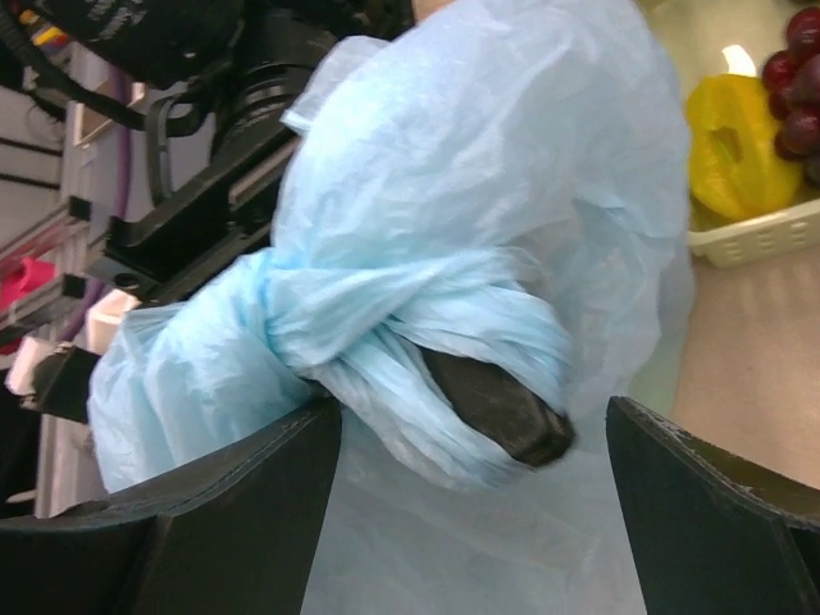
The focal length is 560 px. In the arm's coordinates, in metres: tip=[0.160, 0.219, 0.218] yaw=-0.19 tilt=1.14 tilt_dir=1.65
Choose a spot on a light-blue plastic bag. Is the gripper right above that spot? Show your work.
Light-blue plastic bag: at (481, 223)
Going straight down, the gripper lands at: (649, 438)
Gap right in the picture ≈ 0.027 m, ignoring height (the point only appears left of the landing spot because of the viewpoint)
Gap up in the picture ≈ 0.033 m
Picture right, in the arm's axes = (cos(yaw), sin(yaw)) = (cos(-0.19), sin(-0.19)) = (0.982, -0.189)
Picture up, in the arm's axes = (-sin(yaw), cos(yaw)) = (0.189, 0.982)
Move = gap right * picture right + gap up * picture up = 0.027 * (0.982, -0.189) + 0.033 * (0.189, 0.982) = (0.033, 0.027) m
Target = tip + move = (0.160, 0.219) + (0.033, 0.027) = (0.193, 0.246) m
Length of the move = sqrt(0.033^2 + 0.027^2) = 0.043 m
Lined up (within 0.02 m)? 0.043 >= 0.02, so no
